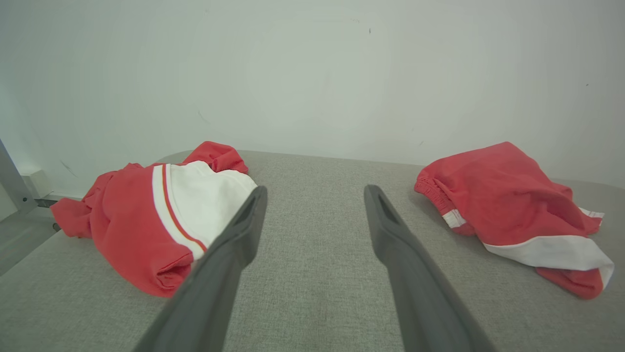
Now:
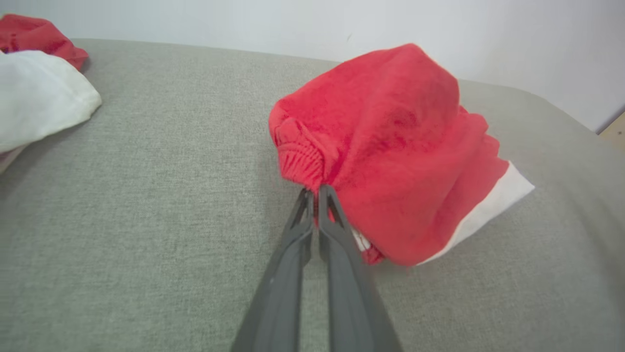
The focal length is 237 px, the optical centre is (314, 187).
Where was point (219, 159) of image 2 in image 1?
[347, 250]
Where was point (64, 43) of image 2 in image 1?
[240, 161]
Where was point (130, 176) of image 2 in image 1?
[291, 259]
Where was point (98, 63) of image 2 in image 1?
[252, 172]
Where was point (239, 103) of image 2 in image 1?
[352, 206]
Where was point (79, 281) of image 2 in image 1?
[269, 332]
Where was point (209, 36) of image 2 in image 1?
[310, 144]
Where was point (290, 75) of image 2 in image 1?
[384, 181]
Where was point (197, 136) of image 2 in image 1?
[329, 232]
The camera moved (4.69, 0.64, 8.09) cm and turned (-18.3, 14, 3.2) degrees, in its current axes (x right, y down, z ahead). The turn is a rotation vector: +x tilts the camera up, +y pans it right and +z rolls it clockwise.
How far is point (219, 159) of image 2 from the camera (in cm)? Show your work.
Same point in image 1: (347, 250)
Lens distortion: small
With the camera's turn undone = (347, 250) rotated by (18.3, -14, -3.2) degrees = (289, 172)
Disparity in x = 289 - 219 = 70 px
Pixels from centre = 289 - 314 = -25 px
Depth = (focal length * move right - pixels from centre * move ahead) / disparity = (237 * 4.69 - (-25) * 8.09) / 70 = (1111.53 - (-202.25)) / 70 = 1313.78 / 70 = 18.8 cm
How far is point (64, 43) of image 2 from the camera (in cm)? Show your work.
Same point in image 1: (240, 161)
Lens distortion: too large to triangulate
Depth: about 21.5 cm
